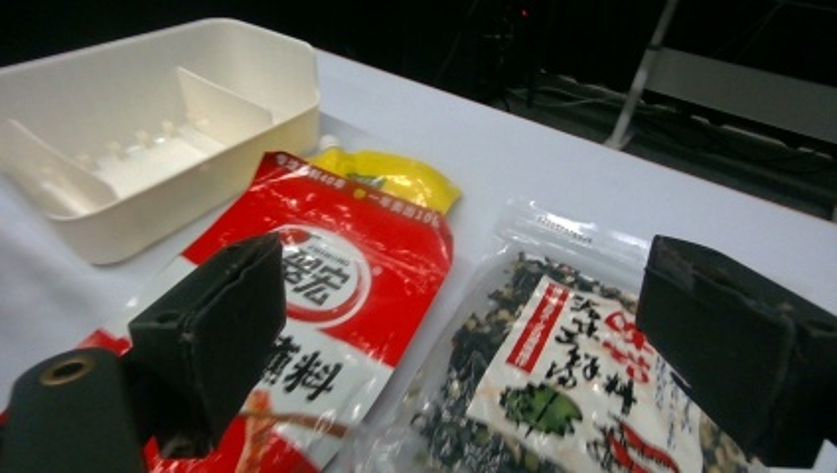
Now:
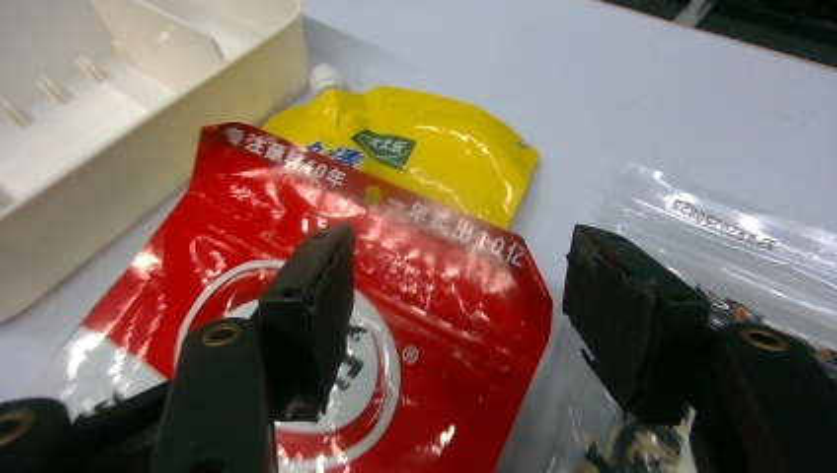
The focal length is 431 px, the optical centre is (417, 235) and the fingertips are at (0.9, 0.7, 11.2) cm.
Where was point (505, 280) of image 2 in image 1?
[430, 235]
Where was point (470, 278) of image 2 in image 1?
[411, 234]
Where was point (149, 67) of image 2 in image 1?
[207, 131]
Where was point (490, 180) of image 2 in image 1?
[429, 201]
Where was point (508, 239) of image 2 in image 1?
[432, 214]
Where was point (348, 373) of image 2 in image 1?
[341, 281]
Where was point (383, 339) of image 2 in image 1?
[362, 264]
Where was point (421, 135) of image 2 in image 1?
[389, 176]
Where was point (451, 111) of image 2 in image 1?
[409, 164]
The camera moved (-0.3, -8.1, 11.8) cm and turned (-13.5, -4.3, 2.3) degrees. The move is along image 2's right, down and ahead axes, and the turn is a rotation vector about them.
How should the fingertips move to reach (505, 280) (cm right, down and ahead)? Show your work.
Match in image 1: (430, 235)
Lens distortion: small
Without the rotation = (430, 235) rotated by (13.5, 4.3, -2.3) degrees = (461, 130)
Shift in y = 130 - 280 = -150 px
Pixels from centre = 130 - 235 = -105 px
Depth = (focal length × move down - pixels from centre × move ahead) / shift = (431 × (-8.1) - (-105) × 11.8) / (-150) = (-3491.1 - (-1239)) / (-150) = -2252.1 / (-150) = 15.0 cm
Right of the camera = (x - centre x) × depth / focal length = (505 - 417) × 15.0 / 431 = 3.1 cm
Down from the camera = (y - centre y) × depth / focal length = (280 - 235) × 15.0 / 431 = 1.6 cm
Offset = (right, down, depth) - fingertips = (3.1, 1.6, 15.0) - (0.9, 0.7, 11.2) = (2.2, 0.9, 3.8) cm
Between the fingers? no
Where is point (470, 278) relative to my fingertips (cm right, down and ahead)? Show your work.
Match in image 1: (411, 234)
Lens distortion: small
Without the rotation = (411, 234) rotated by (13.5, 4.3, -2.3) degrees = (442, 130)
Shift in y = 130 - 278 = -148 px
Pixels from centre = 130 - 235 = -105 px
Depth = (focal length × move down - pixels from centre × move ahead) / shift = (431 × (-8.1) - (-105) × 11.8) / (-148) = (-3491.1 - (-1239)) / (-148) = -2252.1 / (-148) = 15.2 cm
Right of the camera = (x - centre x) × depth / focal length = (470 - 417) × 15.2 / 431 = 1.9 cm
Down from the camera = (y - centre y) × depth / focal length = (278 - 235) × 15.2 / 431 = 1.5 cm
Offset = (right, down, depth) - fingertips = (1.9, 1.5, 15.2) - (0.9, 0.7, 11.2) = (1.0, 0.8, 4.0) cm
Between the fingers? no
